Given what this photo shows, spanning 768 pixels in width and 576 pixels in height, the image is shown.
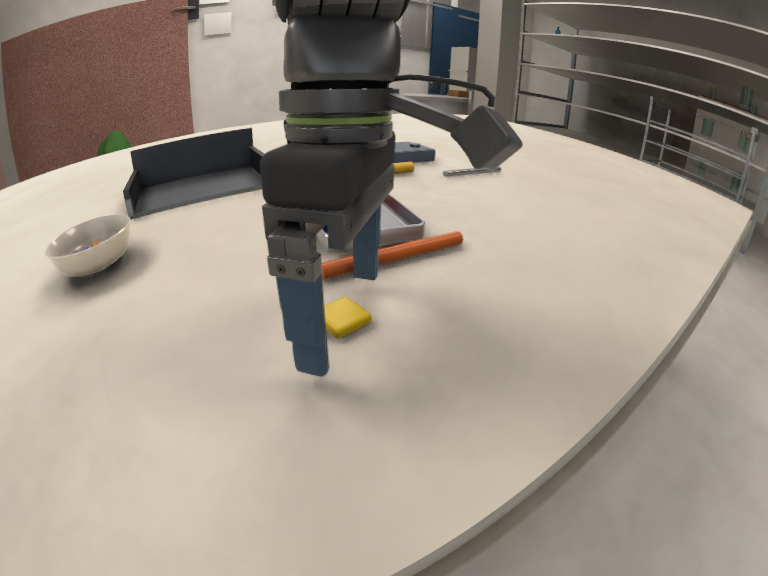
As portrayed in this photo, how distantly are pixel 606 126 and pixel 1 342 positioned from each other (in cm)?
758.8

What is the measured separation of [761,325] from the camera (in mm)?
1523

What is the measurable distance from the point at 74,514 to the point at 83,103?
5138 mm

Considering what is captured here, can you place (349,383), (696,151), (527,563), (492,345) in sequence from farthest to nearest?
(696,151) > (527,563) > (492,345) > (349,383)

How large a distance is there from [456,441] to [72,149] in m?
5.292

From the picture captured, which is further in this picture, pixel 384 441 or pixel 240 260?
pixel 240 260

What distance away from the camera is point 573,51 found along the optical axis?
4757 mm

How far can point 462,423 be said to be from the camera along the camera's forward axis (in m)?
0.206

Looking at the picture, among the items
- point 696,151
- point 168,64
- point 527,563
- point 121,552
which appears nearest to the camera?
point 121,552

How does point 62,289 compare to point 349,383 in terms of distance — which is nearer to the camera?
point 349,383

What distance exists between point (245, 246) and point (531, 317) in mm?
315

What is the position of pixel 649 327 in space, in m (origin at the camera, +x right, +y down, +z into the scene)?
(0.258, 0.038, 0.286)

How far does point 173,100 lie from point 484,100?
12.260ft

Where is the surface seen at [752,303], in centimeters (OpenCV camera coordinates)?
(282.1, 11.9, 175.4)

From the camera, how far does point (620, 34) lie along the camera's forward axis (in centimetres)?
441.5

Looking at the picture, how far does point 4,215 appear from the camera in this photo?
0.585 meters

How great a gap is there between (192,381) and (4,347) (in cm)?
24.8

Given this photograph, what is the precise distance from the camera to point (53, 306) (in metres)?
0.281

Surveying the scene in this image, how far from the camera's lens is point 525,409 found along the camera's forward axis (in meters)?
0.214

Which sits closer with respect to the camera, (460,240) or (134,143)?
(460,240)

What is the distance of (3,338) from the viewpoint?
0.227m

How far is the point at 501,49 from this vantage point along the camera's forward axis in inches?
111.20

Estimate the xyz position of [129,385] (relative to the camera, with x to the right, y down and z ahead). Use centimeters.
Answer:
(-18.4, 7.0, 21.1)
